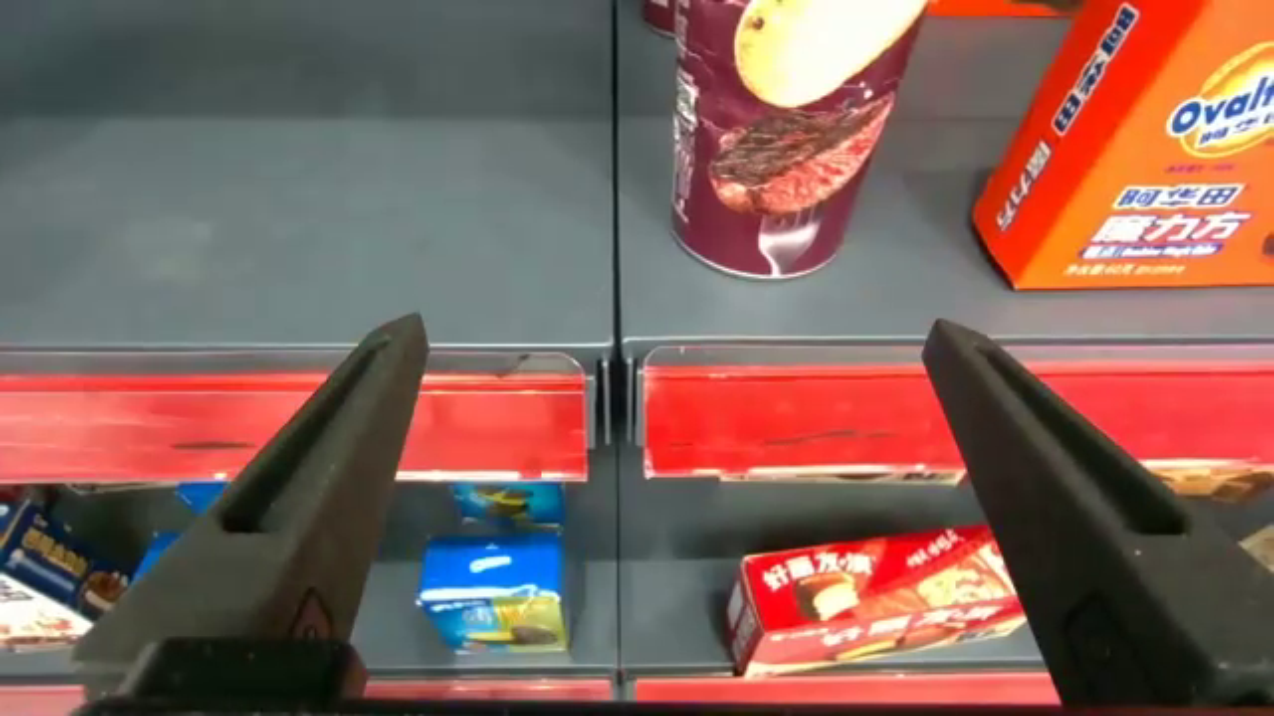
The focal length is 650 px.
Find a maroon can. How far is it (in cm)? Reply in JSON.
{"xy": [793, 62], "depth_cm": 17.5}
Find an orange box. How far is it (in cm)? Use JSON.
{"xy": [1125, 201], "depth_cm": 20.1}
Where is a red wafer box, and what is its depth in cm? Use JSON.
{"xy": [847, 603], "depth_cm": 45.8}
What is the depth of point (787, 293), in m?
0.231
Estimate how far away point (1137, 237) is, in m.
0.212
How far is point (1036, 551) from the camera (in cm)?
9.0
